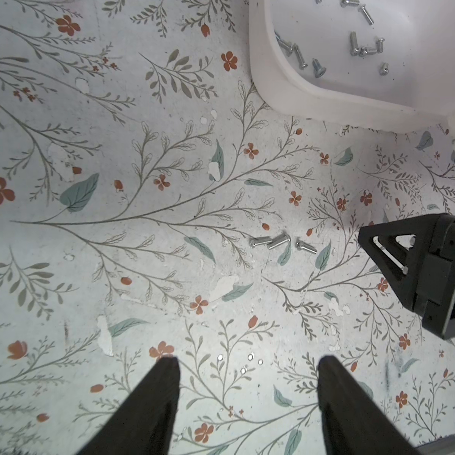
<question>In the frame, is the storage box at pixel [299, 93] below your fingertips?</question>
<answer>No.</answer>
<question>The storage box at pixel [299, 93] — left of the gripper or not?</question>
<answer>No.</answer>
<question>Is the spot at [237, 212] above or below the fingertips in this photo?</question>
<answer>Above.</answer>
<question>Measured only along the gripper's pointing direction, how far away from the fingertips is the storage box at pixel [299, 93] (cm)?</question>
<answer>15.7 cm.</answer>
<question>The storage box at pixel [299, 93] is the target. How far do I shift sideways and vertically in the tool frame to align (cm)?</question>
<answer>Right by 3.6 cm, then up by 8.5 cm.</answer>
